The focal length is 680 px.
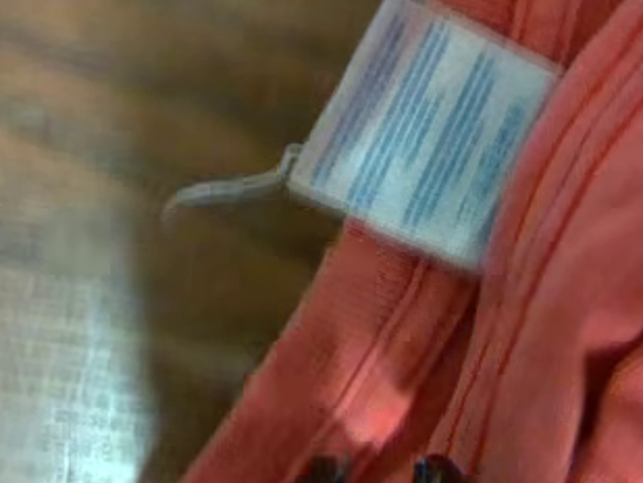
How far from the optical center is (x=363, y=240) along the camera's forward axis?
111mm

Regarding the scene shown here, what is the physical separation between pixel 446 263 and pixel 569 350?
2.4 cm

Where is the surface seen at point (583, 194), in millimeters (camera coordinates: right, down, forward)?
(40, -7, 99)

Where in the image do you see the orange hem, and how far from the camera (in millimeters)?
[544,398], 99 millimeters

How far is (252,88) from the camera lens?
10.8 centimetres

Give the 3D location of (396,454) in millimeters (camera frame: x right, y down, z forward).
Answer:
(12, 35, 110)

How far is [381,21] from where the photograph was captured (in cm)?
10.6

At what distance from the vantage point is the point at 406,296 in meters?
0.109

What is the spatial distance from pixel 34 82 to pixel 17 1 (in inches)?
0.47

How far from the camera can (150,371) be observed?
0.115m

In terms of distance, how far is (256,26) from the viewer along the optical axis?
10.7 centimetres

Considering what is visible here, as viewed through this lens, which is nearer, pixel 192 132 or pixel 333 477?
pixel 333 477

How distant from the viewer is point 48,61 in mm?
107

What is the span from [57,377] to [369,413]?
2.03 inches

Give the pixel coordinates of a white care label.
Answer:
(423, 125)

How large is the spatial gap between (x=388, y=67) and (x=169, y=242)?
45 millimetres

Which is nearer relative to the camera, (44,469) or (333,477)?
(333,477)

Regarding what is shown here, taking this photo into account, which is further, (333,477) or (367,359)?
(367,359)

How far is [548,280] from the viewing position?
0.100 m
